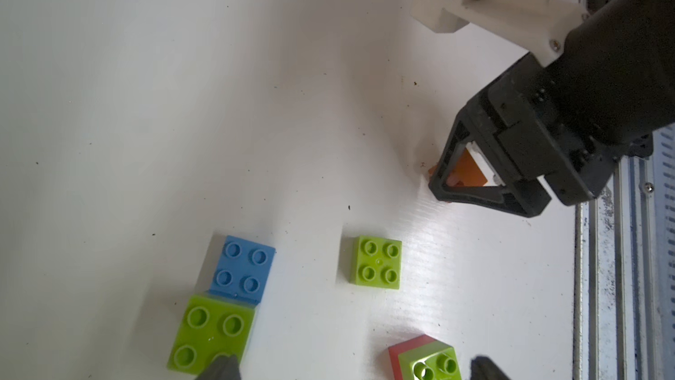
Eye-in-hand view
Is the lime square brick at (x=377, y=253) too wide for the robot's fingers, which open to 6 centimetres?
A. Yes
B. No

B

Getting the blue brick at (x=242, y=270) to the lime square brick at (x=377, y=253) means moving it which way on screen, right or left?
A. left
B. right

B

